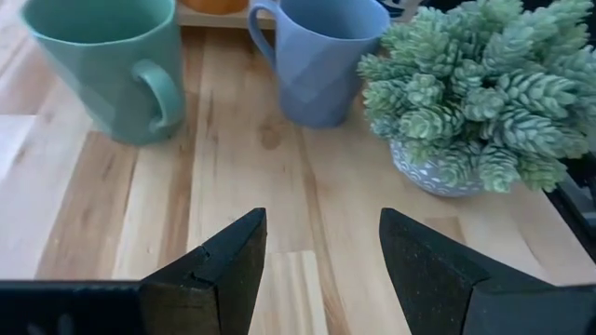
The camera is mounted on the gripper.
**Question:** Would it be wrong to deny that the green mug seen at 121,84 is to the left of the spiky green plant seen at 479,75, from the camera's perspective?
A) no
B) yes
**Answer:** B)

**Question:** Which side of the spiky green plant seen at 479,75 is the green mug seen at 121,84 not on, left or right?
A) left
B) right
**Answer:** B)

